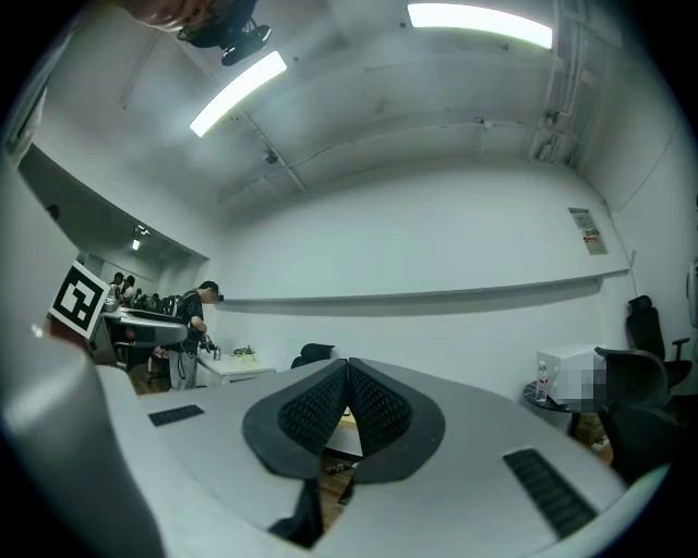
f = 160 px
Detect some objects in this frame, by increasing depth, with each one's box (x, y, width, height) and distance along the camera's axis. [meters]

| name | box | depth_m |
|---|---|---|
| black office chair | [291, 343, 44, 25] | 1.347 |
| green potted plant | [232, 345, 23, 18] | 1.615 |
| white desk | [197, 353, 79, 34] | 1.847 |

